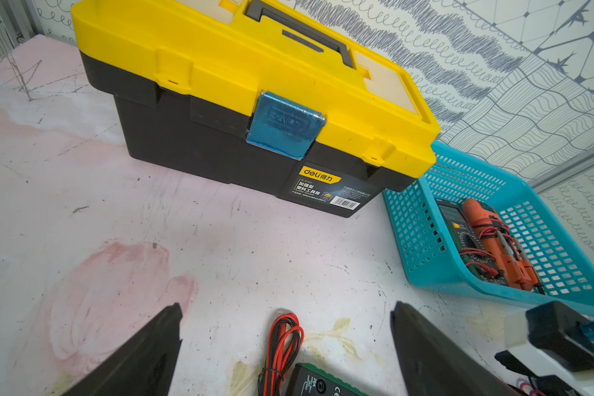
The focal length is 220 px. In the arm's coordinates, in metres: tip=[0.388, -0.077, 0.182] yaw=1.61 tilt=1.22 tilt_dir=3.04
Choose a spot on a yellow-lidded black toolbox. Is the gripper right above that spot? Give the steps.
Yellow-lidded black toolbox: pixel (249, 84)
Spot straight below the gripper: (228, 364)
Gap right in the image ≈ -0.036 m (as if seen from straight overhead; perspective puts the point's pixel right of the landing spot)
Gap up in the image ≈ 0.168 m
Image right, in the arm's axes = (cos(yaw), sin(yaw)) = (cos(1.61), sin(1.61)) = (-0.039, 0.999)
Image up, in the arm's axes = (-sin(yaw), cos(yaw)) = (-0.999, -0.039)
Move = gap right · image right + gap up · image up = -0.036 · (-0.039, 0.999) + 0.168 · (-0.999, -0.039) = (-0.166, -0.043) m
Target = tip + move = (0.388, -0.077) + (-0.166, -0.043) = (0.222, -0.120) m
Length of the move = √((-0.166)² + (-0.043)²) = 0.171 m
Lined up (within 0.02 m)? 0.171 ≥ 0.02, so no
